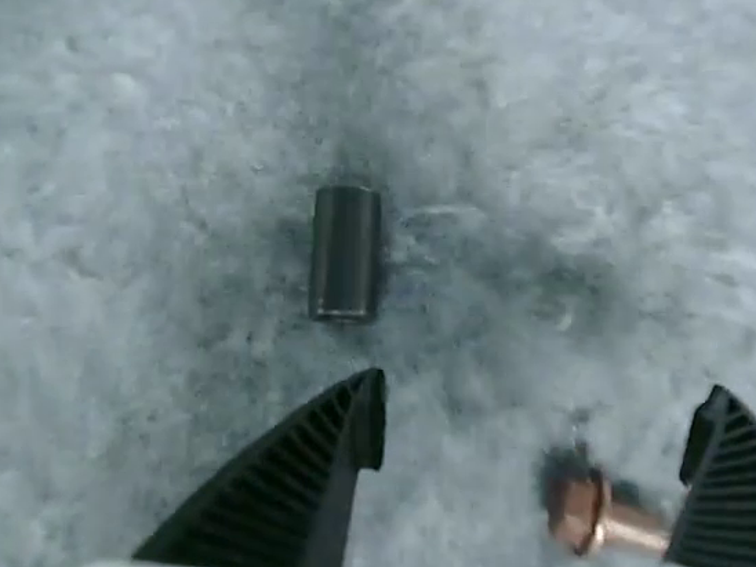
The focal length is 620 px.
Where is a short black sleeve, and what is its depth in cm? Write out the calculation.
Pixel: (345, 251)
Endpoints: (343, 319), (350, 186)
Span in the image = √((350 - 343)² + (319 - 186)²) = 133 px
Real span ≈ 3.5 cm
Depth = focal length · real span / span in the image = 620 · 3.5 / 133 = 16.3 cm
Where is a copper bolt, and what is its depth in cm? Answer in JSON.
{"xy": [598, 516], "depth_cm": 13.9}
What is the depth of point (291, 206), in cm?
17.3
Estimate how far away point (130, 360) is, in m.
0.164
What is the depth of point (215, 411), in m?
0.160
